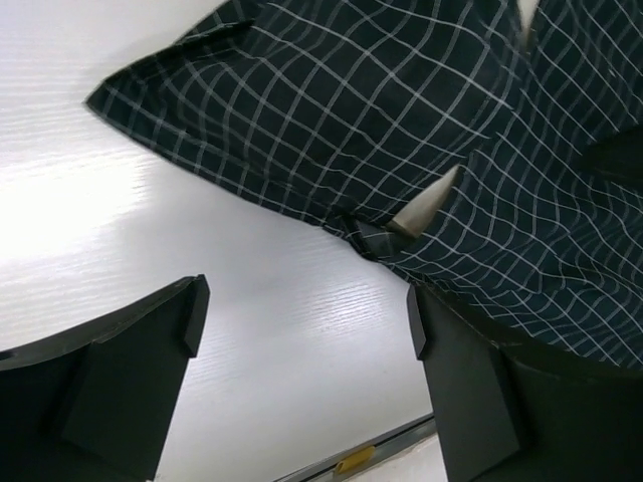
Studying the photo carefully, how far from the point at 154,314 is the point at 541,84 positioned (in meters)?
0.28

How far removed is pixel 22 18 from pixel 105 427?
0.26 meters

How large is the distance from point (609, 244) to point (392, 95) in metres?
0.23

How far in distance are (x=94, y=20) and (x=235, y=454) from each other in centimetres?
32.4

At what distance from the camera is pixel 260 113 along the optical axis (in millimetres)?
227

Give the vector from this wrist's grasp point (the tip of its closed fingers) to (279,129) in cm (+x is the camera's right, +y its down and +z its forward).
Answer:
(-1.8, -8.3, 7.7)

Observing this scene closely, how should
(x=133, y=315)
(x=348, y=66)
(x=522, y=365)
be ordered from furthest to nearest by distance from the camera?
(x=348, y=66) > (x=133, y=315) > (x=522, y=365)

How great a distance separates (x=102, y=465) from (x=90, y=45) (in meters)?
0.25

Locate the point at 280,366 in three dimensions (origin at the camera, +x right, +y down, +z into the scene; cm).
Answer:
(-3.3, 9.8, 31.9)

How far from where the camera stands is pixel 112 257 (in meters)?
0.26

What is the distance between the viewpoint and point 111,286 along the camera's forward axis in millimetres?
265

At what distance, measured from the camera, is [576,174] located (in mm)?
291

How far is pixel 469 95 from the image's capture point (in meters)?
0.20

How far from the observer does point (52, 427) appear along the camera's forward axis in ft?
0.23

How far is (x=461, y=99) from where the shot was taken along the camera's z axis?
19.7 centimetres

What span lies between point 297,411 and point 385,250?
6.45 inches

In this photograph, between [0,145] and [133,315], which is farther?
[0,145]

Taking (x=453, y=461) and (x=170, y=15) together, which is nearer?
(x=453, y=461)

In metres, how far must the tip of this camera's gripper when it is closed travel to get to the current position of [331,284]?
0.18

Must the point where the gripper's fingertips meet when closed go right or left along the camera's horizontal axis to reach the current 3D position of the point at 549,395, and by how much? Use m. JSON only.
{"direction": "right", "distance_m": 0.042}

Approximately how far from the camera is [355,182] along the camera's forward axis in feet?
0.77

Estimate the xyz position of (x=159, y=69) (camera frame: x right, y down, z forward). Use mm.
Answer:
(-102, -110, 246)

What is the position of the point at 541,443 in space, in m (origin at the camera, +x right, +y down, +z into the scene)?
(0.037, 0.033, 0.065)

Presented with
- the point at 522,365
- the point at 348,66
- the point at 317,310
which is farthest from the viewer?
the point at 317,310

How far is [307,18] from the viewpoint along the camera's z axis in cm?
21.4

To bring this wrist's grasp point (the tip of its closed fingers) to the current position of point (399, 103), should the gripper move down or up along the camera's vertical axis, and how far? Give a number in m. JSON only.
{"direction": "up", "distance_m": 0.088}

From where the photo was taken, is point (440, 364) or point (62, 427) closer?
point (62, 427)
